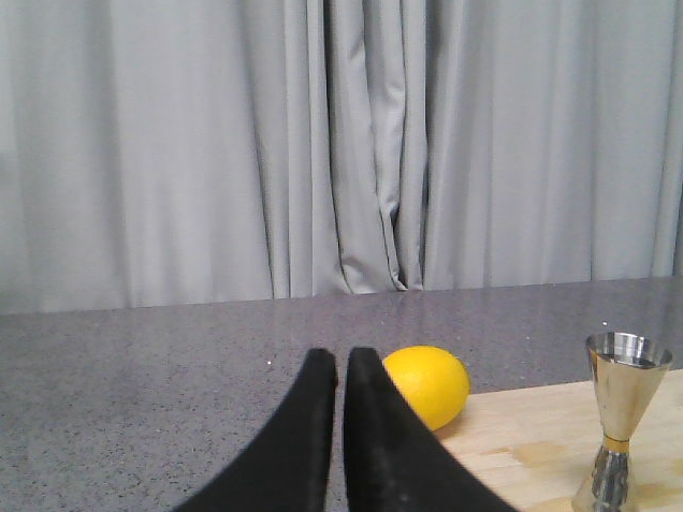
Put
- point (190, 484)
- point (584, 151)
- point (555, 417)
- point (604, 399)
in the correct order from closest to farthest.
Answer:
point (604, 399) < point (190, 484) < point (555, 417) < point (584, 151)

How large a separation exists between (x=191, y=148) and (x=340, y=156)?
0.662 feet

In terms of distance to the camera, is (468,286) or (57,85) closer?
(57,85)

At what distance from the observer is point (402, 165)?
29.66 inches

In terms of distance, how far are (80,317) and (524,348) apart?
0.56 meters

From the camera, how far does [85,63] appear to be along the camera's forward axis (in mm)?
652

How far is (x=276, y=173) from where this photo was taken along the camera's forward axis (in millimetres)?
747

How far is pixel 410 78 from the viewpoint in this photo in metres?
0.71

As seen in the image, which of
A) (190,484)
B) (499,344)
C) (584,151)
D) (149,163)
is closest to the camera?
(190,484)

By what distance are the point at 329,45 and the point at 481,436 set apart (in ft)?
1.71

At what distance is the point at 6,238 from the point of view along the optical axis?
2.230 ft

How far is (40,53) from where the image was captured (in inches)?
24.87

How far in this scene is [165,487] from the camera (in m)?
0.40

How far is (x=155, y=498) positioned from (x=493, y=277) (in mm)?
634

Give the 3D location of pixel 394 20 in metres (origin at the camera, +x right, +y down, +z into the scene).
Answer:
(0.071, -0.312, 0.695)

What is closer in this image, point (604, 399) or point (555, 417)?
point (604, 399)

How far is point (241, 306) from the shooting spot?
0.75 meters

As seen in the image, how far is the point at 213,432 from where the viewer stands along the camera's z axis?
18.23 inches

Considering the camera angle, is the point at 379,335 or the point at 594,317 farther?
the point at 594,317

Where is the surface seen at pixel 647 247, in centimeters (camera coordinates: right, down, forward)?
(50.9, -1.5, 89.0)

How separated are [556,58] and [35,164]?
28.75 inches

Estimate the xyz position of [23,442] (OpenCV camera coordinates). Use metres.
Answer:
(-0.262, 0.154, 0.447)

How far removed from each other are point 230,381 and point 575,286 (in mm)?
581
